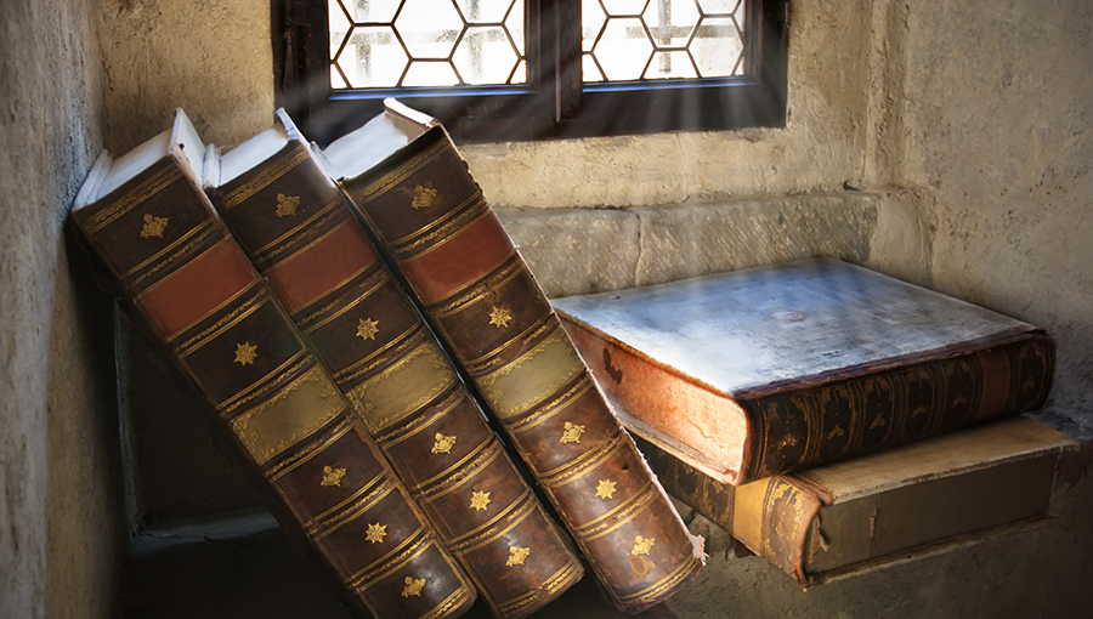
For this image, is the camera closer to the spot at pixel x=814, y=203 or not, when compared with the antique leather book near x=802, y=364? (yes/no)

No

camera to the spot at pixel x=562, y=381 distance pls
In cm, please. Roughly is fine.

Approximately 82 cm

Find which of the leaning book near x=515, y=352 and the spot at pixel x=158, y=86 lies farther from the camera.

The spot at pixel x=158, y=86

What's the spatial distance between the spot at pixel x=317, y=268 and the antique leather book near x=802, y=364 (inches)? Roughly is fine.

Approximately 14 in

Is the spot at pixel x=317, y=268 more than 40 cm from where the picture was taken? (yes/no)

Yes

